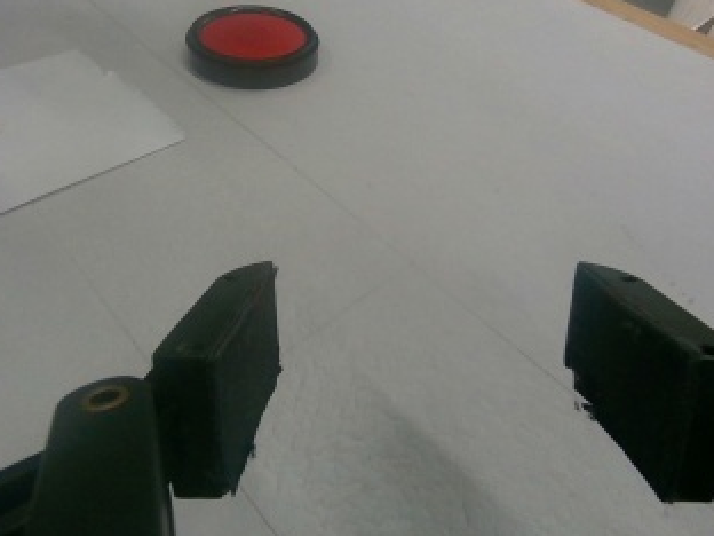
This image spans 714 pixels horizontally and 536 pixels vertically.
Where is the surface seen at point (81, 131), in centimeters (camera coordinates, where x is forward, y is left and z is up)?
(22.1, 12.0, 5.9)

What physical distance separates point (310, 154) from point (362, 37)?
120 mm

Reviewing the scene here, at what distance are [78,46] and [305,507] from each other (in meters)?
0.262

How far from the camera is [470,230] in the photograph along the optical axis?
0.199m

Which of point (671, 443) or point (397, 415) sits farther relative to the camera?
point (397, 415)

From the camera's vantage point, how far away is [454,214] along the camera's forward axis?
0.204m

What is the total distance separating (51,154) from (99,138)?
20mm

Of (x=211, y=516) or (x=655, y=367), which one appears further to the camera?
(x=211, y=516)

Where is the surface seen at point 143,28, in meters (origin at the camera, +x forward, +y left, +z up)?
(0.286, 0.121, 0.136)

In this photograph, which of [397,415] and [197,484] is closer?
[197,484]

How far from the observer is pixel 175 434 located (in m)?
0.068

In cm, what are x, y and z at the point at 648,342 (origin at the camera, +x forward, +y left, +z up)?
(7.2, -4.3, -1.1)

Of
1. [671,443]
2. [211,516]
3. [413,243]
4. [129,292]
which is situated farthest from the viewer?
[413,243]

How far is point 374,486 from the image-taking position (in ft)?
0.436

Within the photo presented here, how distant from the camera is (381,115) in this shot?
0.812 ft

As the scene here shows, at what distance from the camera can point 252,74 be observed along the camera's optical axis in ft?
0.810

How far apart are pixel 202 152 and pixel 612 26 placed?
0.301m

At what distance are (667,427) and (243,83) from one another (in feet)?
0.779

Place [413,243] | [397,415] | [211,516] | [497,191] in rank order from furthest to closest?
[497,191], [413,243], [397,415], [211,516]

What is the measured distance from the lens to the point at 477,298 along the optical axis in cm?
17.7

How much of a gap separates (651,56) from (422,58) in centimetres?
15.8

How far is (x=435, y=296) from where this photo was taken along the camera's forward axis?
0.577ft

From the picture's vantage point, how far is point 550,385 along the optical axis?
155 millimetres
